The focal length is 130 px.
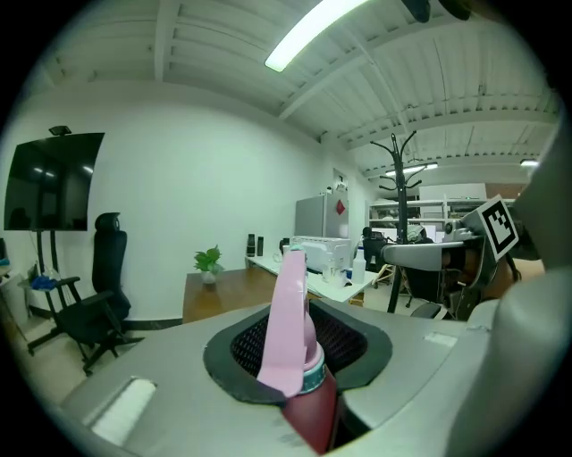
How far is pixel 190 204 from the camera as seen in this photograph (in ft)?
3.502

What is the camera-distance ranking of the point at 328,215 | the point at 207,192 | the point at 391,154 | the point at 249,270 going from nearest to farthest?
the point at 391,154
the point at 249,270
the point at 207,192
the point at 328,215

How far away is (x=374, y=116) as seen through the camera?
56.45 inches

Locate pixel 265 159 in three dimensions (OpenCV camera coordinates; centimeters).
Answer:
(-26.5, -84.8, 149.8)

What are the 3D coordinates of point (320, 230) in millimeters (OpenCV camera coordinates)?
(354, 8, 1456)

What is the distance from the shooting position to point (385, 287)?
2.135 m

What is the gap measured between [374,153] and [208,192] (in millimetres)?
3148

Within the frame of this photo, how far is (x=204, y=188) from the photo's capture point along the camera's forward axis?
1128 mm

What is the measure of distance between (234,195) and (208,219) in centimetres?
35.5

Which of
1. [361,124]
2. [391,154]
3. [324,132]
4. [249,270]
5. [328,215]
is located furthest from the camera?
[324,132]

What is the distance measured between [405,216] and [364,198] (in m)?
2.891

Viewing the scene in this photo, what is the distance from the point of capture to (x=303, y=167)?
186.1 centimetres

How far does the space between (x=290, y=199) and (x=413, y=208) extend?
10.576 feet

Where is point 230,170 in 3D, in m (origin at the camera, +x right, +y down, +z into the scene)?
(-0.595, -0.619, 1.262)

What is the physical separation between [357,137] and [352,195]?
109.5cm

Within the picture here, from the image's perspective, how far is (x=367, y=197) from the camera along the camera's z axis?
326.6 cm

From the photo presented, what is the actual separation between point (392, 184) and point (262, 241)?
12.057 ft

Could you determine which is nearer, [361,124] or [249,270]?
[249,270]

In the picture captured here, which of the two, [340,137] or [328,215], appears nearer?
[328,215]

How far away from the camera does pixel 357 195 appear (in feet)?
9.329

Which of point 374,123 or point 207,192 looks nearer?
point 207,192

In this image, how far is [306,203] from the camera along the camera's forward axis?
1.654 metres

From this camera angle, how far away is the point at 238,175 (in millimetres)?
1317
